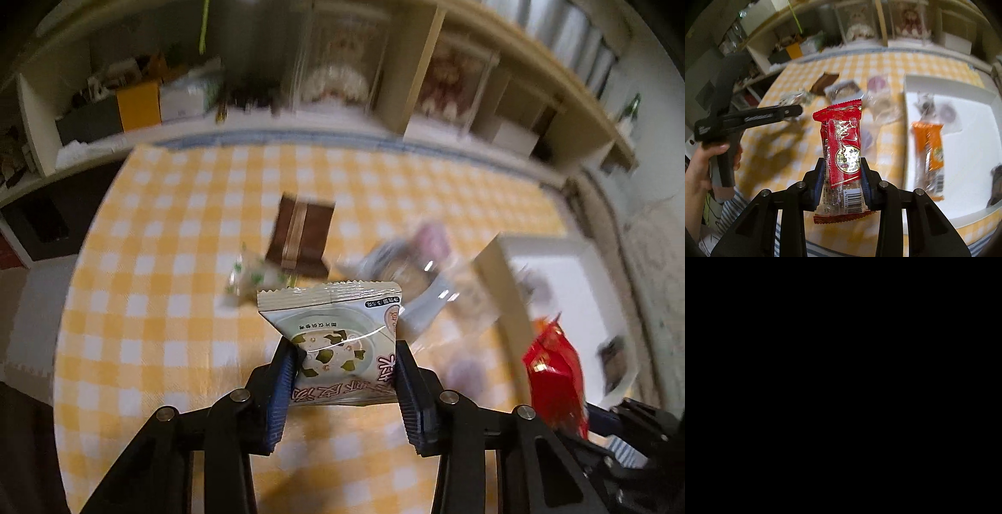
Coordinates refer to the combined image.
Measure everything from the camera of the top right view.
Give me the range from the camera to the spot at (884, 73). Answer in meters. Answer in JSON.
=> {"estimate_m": 0.273}
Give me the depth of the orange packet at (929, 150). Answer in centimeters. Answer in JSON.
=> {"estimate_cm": 14.1}
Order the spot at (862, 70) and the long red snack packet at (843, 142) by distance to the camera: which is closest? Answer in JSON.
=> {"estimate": "long red snack packet at (843, 142)"}
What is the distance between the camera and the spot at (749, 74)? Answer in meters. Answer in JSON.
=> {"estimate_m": 0.746}
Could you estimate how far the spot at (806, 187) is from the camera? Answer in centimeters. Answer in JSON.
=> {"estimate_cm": 7.2}
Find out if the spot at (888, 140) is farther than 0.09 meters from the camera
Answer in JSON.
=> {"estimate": true}
